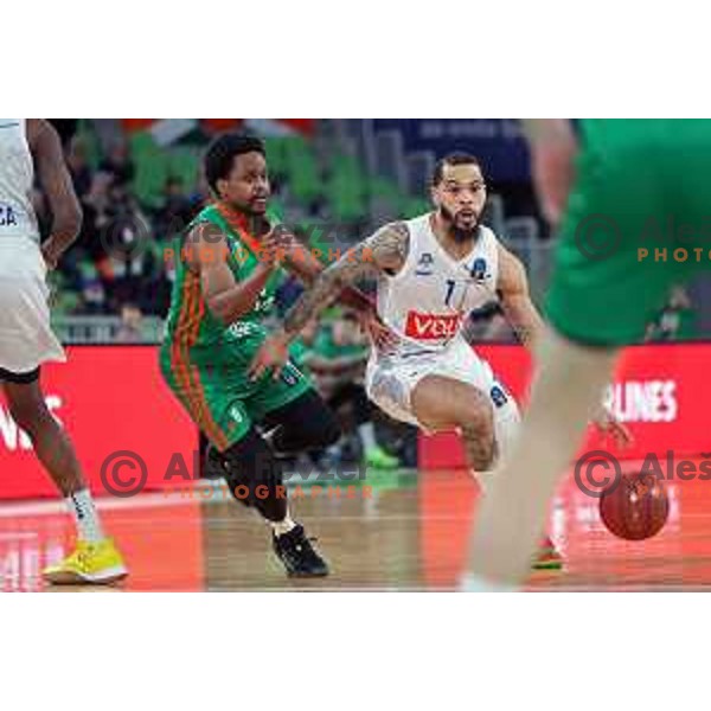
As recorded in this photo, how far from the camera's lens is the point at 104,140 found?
19.6m

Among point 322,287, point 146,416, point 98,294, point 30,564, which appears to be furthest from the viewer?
point 98,294

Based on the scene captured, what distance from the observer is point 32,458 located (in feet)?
44.2

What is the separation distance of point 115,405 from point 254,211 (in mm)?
5665

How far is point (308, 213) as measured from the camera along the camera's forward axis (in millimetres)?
20172

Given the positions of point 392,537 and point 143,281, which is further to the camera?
point 143,281

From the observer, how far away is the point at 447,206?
27.9 feet

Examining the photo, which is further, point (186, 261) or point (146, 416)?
point (146, 416)

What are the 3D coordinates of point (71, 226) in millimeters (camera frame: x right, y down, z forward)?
(-1158, -525, 7832)

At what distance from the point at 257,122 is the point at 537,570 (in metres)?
12.3

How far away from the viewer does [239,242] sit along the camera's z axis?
831cm

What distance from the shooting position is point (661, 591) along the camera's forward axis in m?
7.50

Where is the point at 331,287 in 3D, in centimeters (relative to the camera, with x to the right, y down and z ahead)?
(-10, -28, 792)

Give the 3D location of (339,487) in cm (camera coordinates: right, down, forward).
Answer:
(-13, 105, 1520)

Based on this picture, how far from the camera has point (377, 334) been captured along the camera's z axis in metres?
8.72

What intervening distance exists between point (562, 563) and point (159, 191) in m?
11.0

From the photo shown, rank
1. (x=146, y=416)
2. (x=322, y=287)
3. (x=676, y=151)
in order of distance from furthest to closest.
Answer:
(x=146, y=416)
(x=322, y=287)
(x=676, y=151)

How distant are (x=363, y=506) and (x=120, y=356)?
86.4 inches

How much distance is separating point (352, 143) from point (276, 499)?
13.4 meters

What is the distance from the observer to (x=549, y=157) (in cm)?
382

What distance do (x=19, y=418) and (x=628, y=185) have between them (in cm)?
469

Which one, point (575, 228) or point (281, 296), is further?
point (281, 296)

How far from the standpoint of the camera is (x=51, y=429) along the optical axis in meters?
7.90
